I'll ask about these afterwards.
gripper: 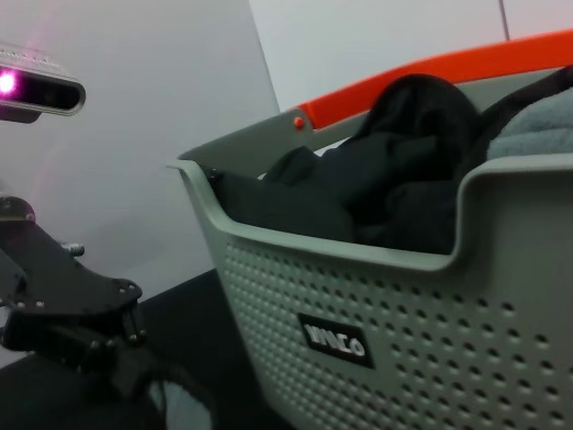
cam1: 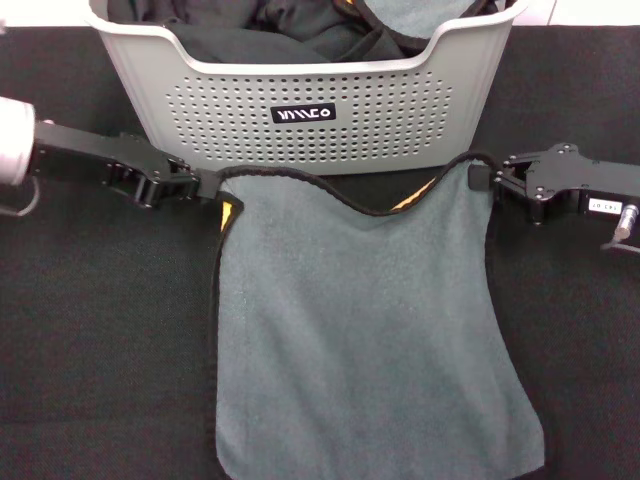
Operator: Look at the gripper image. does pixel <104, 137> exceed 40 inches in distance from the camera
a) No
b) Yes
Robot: a)
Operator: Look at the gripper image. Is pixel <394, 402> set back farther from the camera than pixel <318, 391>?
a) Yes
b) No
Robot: b)
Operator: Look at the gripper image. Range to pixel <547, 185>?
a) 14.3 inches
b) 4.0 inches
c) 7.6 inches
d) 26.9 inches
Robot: c)
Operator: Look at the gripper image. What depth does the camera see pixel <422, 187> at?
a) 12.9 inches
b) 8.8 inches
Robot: a)
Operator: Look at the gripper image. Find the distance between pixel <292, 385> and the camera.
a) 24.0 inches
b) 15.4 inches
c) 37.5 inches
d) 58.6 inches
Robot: b)
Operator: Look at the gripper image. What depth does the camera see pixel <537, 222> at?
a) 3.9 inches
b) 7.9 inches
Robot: b)
